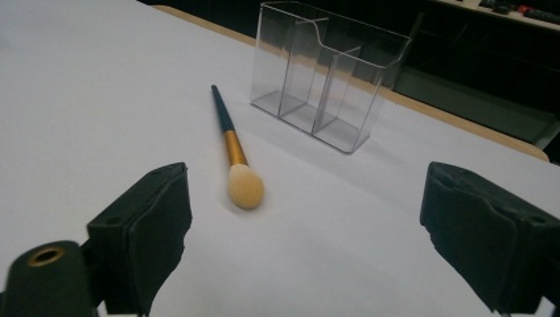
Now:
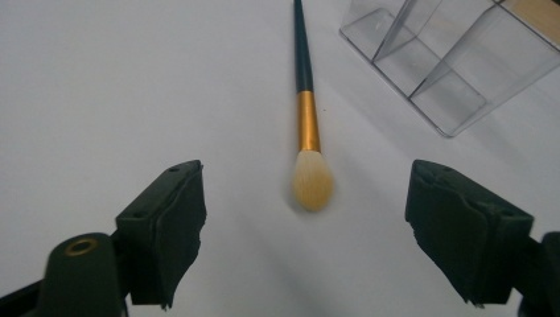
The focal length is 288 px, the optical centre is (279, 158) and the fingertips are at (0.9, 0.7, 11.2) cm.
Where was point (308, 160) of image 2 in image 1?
[240, 170]
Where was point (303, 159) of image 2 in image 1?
[235, 169]
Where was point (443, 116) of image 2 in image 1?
[340, 143]
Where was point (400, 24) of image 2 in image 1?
[288, 95]
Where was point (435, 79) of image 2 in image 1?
[325, 123]
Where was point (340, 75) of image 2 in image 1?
[255, 126]
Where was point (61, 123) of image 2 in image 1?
out of view
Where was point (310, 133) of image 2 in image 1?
[237, 154]
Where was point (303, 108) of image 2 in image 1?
[229, 140]
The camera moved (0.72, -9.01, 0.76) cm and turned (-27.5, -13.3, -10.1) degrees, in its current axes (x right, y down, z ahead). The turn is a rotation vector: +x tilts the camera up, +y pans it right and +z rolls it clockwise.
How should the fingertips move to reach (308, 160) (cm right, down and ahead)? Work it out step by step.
Same point in image 1: (240, 170)
Lens distortion: small
With the camera's turn undone = (240, 170) rotated by (27.5, 13.3, 10.1) degrees = (319, 22)
Parallax in y = 22 − 160 = -138 px
Pixels from centre = 22 − 158 = -136 px
Depth = (focal length × move down − pixels from centre × move ahead) ÷ parallax = (288 × (-9.01) − (-136) × 0.76) ÷ (-138) = (-2594.88 − (-103.36)) ÷ (-138) = -2491.52 ÷ (-138) = 18.1 cm
Right of the camera = (x − centre x) × depth ÷ focal length = (308 − 279) × 18.1 ÷ 288 = 1.8 cm
Down from the camera = (y − centre y) × depth ÷ focal length = (160 − 158) × 18.1 ÷ 288 = 0.1 cm
From the fingertips = (right, down, depth) − fingertips = (1.8, 0.1, 18.1) − (0.9, 0.7, 11.2) = (0.9, -0.6, 6.9) cm
Is that point where the fingertips would close? no
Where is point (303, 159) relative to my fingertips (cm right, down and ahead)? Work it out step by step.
Same point in image 1: (235, 169)
Lens distortion: small
With the camera's turn undone = (235, 169) rotated by (27.5, 13.3, 10.1) degrees = (314, 20)
Parallax in y = 20 − 159 = -139 px
Pixels from centre = 20 − 158 = -138 px
Depth = (focal length × move down − pixels from centre × move ahead) ÷ parallax = (288 × (-9.01) − (-138) × 0.76) ÷ (-139) = (-2594.88 − (-104.88)) ÷ (-139) = -2490 ÷ (-139) = 17.9 cm
Right of the camera = (x − centre x) × depth ÷ focal length = (303 − 279) × 17.9 ÷ 288 = 1.5 cm
Down from the camera = (y − centre y) × depth ÷ focal length = (159 − 158) × 17.9 ÷ 288 = 0.1 cm
From the fingertips = (right, down, depth) − fingertips = (1.5, 0.1, 17.9) − (0.9, 0.7, 11.2) = (0.6, -0.6, 6.7) cm
Is that point where the fingertips would close? no
